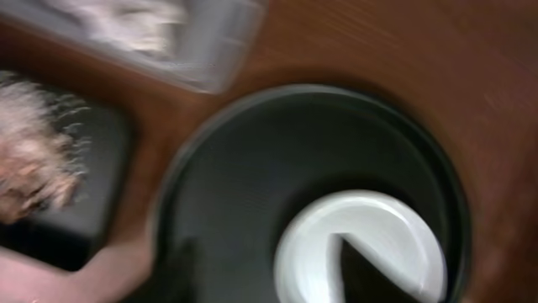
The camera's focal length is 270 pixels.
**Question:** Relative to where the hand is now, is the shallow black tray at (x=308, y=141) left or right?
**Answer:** right

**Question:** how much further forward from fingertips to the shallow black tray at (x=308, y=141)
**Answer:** 22.3 centimetres

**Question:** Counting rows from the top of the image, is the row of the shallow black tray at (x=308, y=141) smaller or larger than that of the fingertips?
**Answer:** smaller

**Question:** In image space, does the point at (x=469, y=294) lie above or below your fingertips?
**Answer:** below

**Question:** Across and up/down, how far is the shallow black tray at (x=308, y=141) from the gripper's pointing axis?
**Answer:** right: 4.5 centimetres / down: 5.7 centimetres

